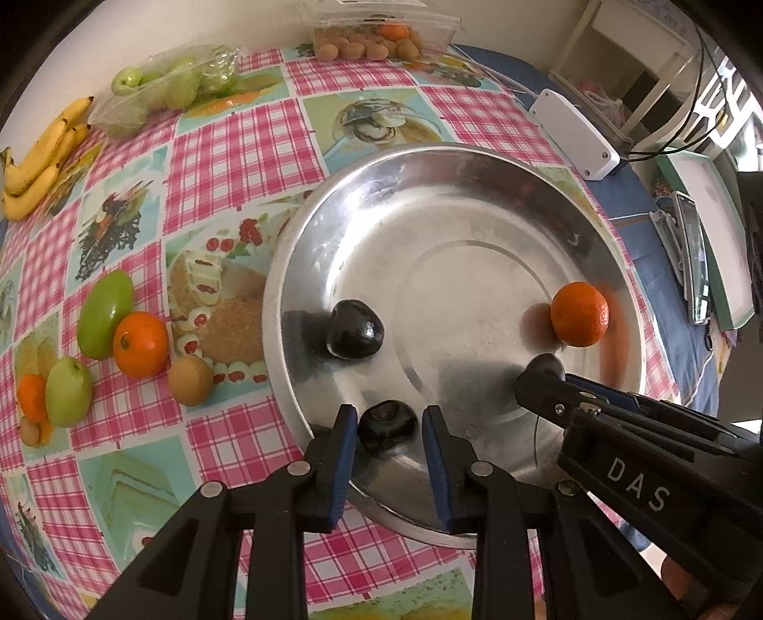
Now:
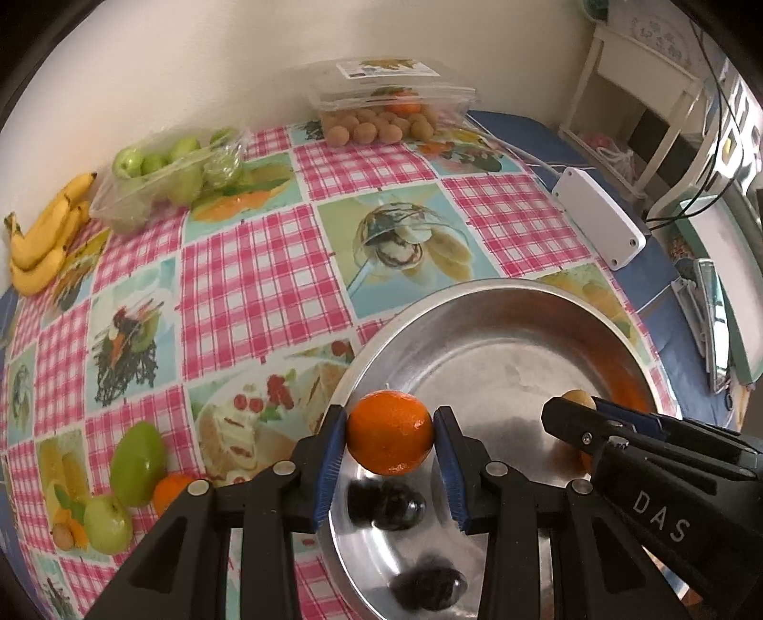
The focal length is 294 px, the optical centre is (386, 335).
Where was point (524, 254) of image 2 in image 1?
[494, 147]
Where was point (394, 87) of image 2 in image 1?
[383, 11]
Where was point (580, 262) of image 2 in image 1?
[552, 165]
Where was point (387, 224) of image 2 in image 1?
[366, 113]
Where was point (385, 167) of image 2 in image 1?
[369, 74]
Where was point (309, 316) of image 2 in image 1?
[286, 174]
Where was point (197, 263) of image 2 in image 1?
[188, 146]
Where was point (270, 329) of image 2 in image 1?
[249, 186]
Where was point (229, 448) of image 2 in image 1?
[195, 287]
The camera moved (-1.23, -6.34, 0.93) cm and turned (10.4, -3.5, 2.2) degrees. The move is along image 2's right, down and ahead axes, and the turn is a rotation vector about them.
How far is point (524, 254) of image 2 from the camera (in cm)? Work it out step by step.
In image 1: (494, 147)
Lens distortion: too large to triangulate
Depth ≈ 22.3 cm
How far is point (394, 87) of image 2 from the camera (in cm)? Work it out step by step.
In image 1: (383, 11)
Lens distortion: too large to triangulate
Depth ≈ 20.6 cm
